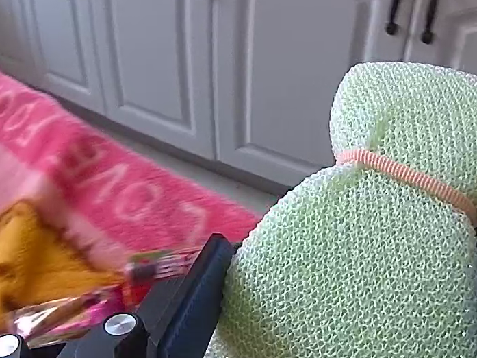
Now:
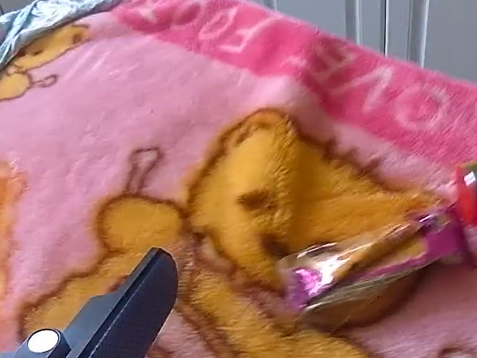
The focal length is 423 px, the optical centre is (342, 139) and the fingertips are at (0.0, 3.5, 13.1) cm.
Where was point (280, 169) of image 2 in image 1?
[21, 248]
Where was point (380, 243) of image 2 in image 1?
[61, 309]
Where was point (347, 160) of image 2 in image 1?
[70, 243]
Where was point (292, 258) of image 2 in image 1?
[14, 313]
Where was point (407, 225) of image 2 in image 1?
[79, 298]
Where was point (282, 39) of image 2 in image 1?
[53, 137]
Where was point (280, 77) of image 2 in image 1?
[39, 172]
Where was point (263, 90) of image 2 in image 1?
[28, 183]
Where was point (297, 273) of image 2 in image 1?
[14, 324]
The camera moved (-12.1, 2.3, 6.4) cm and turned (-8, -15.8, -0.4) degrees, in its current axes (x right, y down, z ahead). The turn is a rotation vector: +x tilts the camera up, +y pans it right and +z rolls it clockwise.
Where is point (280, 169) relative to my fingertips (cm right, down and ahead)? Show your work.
In image 1: (21, 248)
Lens distortion: too large to triangulate
Depth by eye ≈ 22.0 cm
Right of the camera = (x - centre x) * depth / focal length = (280 - 342) * 22.0 / 423 = -3.2 cm
Down from the camera = (y - centre y) * depth / focal length = (169 - 139) * 22.0 / 423 = 1.6 cm
From the fingertips = (right, down, depth) - fingertips = (-3.2, 1.6, 22.0) - (0.0, 3.5, 13.1) = (-3.2, -1.9, 8.9) cm
Between the fingers? no
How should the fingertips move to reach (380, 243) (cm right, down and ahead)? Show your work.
In image 1: (61, 309)
Lens distortion: too large to triangulate
Depth by eye ≈ 17.5 cm
Right of the camera = (x - centre x) * depth / focal length = (380 - 342) * 17.5 / 423 = 1.6 cm
Down from the camera = (y - centre y) * depth / focal length = (243 - 139) * 17.5 / 423 = 4.3 cm
From the fingertips = (right, down, depth) - fingertips = (1.6, 4.3, 17.5) - (0.0, 3.5, 13.1) = (1.6, 0.8, 4.4) cm
Between the fingers? no
